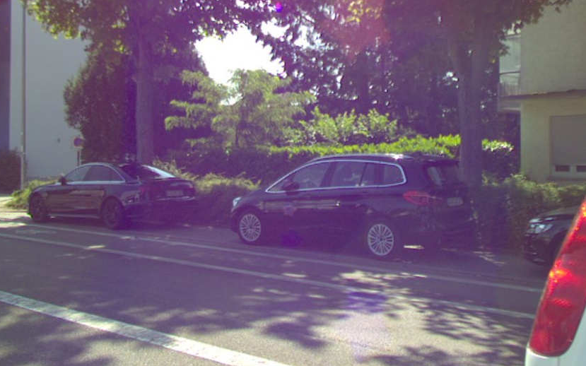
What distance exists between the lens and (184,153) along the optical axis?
1005 inches

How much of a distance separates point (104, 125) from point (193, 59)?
165 inches

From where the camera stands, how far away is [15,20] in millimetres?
34227

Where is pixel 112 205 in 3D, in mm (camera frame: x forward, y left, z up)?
(15192, 3902, -477)

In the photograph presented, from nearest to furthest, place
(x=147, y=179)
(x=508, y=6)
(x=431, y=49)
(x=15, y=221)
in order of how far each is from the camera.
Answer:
(x=508, y=6) → (x=147, y=179) → (x=15, y=221) → (x=431, y=49)

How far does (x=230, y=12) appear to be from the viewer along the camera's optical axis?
1993cm

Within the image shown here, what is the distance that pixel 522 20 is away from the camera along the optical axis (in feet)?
41.4

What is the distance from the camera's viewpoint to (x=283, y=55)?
3582 cm

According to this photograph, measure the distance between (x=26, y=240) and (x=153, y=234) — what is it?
8.41ft

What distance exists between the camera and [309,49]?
38.9 meters

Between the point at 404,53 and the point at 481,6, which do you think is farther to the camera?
the point at 404,53

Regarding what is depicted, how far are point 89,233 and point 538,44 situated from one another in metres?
13.5

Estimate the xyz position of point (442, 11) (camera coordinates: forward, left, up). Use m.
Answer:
(12.85, -2.74, 3.07)

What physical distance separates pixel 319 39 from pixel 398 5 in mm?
28928

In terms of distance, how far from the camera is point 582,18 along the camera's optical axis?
63.1ft

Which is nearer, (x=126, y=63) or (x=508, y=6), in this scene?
(x=508, y=6)

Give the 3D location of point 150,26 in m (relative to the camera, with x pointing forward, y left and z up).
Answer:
(18.63, 3.81, 4.09)

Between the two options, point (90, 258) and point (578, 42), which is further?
point (578, 42)

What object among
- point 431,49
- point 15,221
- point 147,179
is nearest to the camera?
point 147,179

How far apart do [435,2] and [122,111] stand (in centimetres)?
1527

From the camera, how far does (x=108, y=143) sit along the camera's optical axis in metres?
25.4

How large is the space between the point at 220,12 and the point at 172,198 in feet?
20.5

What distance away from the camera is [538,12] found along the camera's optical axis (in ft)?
38.9
